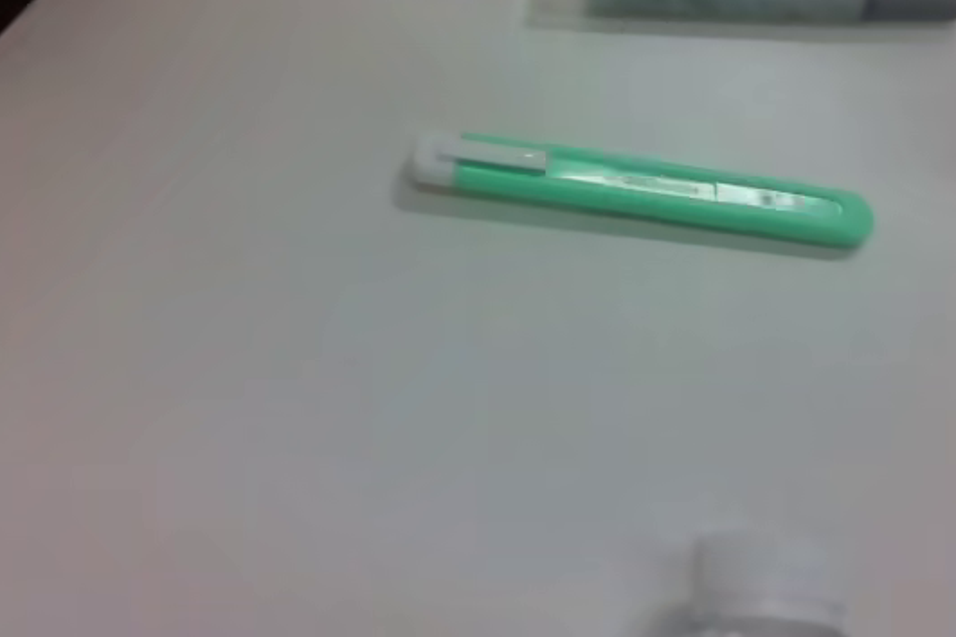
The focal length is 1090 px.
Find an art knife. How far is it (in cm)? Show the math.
Location: (641, 188)
Edge pixels: (412, 155), (873, 223)
Span in the image = √((873 − 412)² + (223 − 155)²) = 466 px
Real span ≈ 12.6 cm
Distance from the camera = focal length × real span / span in the image = 1090 × 12.6 / 466 = 29.5 cm
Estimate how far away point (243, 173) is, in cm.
30.1
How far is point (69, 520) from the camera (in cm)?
26.1
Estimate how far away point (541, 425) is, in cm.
27.7
